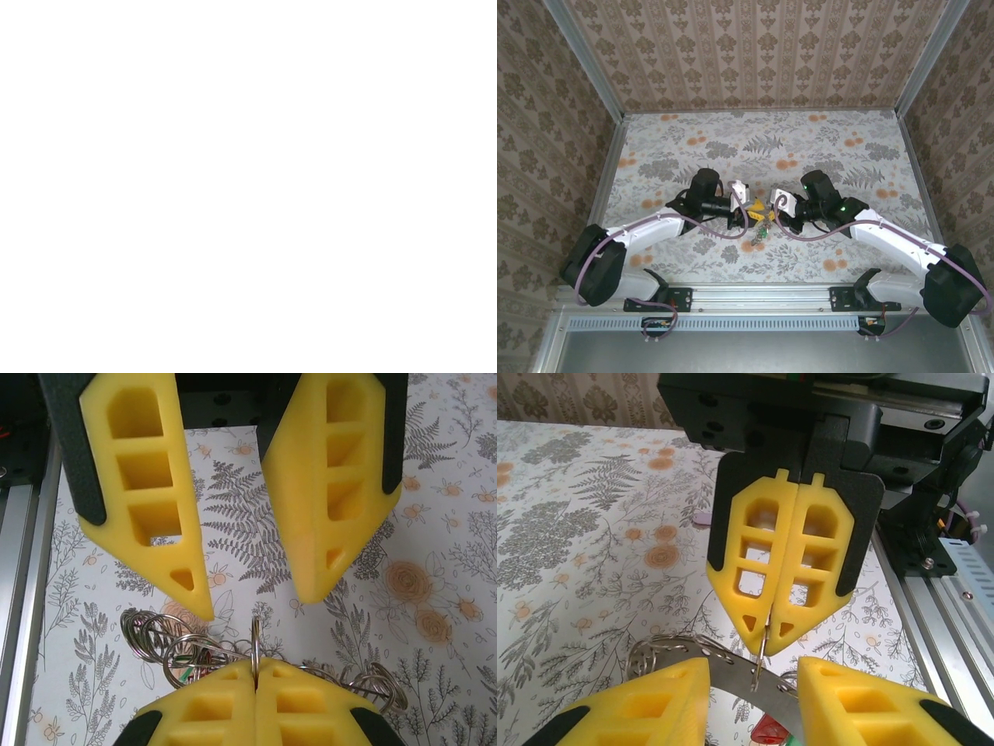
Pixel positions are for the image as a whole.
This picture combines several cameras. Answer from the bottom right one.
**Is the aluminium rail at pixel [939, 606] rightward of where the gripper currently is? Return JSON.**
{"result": true}

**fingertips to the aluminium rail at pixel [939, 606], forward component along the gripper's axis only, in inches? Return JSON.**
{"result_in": 7.6}

